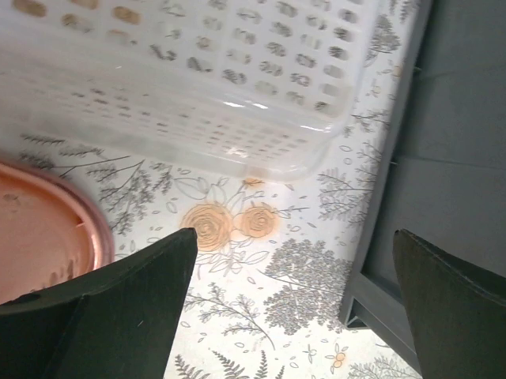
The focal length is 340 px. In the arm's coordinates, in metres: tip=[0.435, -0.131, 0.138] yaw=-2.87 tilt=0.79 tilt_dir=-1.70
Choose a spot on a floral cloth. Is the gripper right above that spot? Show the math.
Floral cloth: pixel (260, 328)
Where the gripper would land: (237, 192)
Offset right in the image ≈ 0.018 m
Offset up in the image ≈ -0.120 m
Image right, in the arm's axes = (cos(yaw), sin(yaw)) = (cos(-2.87), sin(-2.87)) = (-0.963, -0.268)
Image up, in the arm's axes = (-sin(yaw), cos(yaw)) = (0.268, -0.963)
Move = offset right × image right + offset up × image up = 0.018 × (-0.963, -0.268) + (-0.120) × (0.268, -0.963) = (-0.049, 0.111) m
Target = tip + move = (0.435, -0.131) + (-0.049, 0.111) = (0.386, -0.020) m
Length of the move = √((-0.049)² + 0.111²) = 0.121 m
Lined up (within 0.02 m)? 0.121 ≥ 0.02, so no
